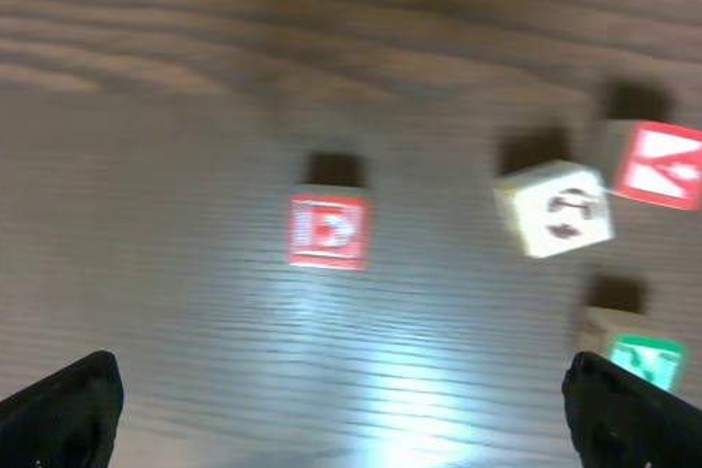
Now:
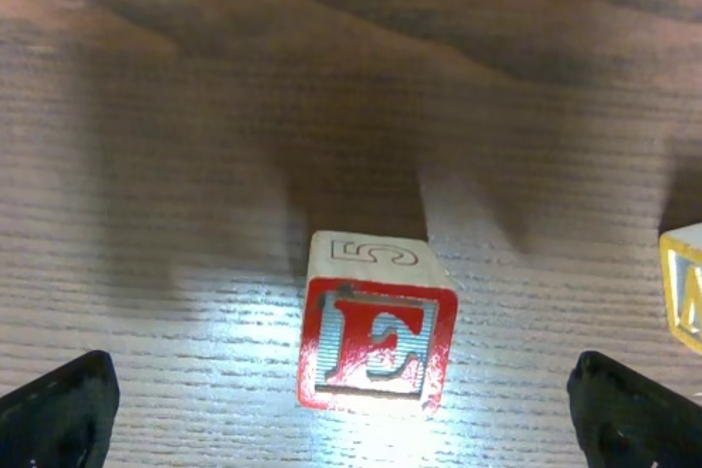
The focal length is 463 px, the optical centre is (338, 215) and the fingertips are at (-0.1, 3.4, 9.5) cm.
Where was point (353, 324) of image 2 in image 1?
[316, 221]
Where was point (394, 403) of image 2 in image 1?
[340, 263]
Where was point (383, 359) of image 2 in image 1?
[333, 238]
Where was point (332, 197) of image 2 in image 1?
[309, 166]
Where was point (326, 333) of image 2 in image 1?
[302, 226]
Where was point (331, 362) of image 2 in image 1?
[305, 240]
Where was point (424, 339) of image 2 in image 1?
[355, 227]
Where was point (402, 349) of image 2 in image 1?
[343, 233]
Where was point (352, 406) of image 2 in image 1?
[318, 262]
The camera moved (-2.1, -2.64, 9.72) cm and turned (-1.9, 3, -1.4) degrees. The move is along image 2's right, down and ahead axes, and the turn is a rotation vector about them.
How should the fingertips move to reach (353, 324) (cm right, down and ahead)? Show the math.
In image 1: (316, 221)
Lens distortion: small
Without the rotation = (316, 221) rotated by (1.9, -3, 1.4) degrees = (292, 205)
Parallax in y = 205 - 324 = -119 px
Pixels from centre = 205 - 215 = -10 px
Depth = (focal length * move down - pixels from centre * move ahead) / parallax = (463 * (-2.64) - (-10) * 9.72) / (-119) = (-1222.32 - (-97.2)) / (-119) = -1125.12 / (-119) = 9.5 cm
Right of the camera = (x - centre x) * depth / focal length = (353 - 338) * 9.5 / 463 = 0.3 cm
Down from the camera = (y - centre y) * depth / focal length = (324 - 215) * 9.5 / 463 = 2.2 cm
From the fingertips = (right, down, depth) - fingertips = (0.3, 2.2, 9.5) - (-0.1, 3.4, 9.5) = (0.4, -1.2, 0.0) cm
If I closed now, would that point be between the fingertips? maybe
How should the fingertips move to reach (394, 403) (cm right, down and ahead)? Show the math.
In image 1: (340, 263)
Lens distortion: small
Without the rotation = (340, 263) rotated by (1.9, -3, 1.4) degrees = (315, 247)
Parallax in y = 247 - 403 = -156 px
Pixels from centre = 247 - 215 = 32 px
Depth = (focal length * move down - pixels from centre * move ahead) / parallax = (463 * (-2.64) - 32 * 9.72) / (-156) = (-1222.32 - 311.04) / (-156) = -1533.36 / (-156) = 9.8 cm
Right of the camera = (x - centre x) * depth / focal length = (394 - 338) * 9.8 / 463 = 1.2 cm
Down from the camera = (y - centre y) * depth / focal length = (403 - 215) * 9.8 / 463 = 4.0 cm
From the fingertips = (right, down, depth) - fingertips = (1.2, 4.0, 9.8) - (-0.1, 3.4, 9.5) = (1.3, 0.6, 0.3) cm
If I closed now, would that point be between the fingertips? yes
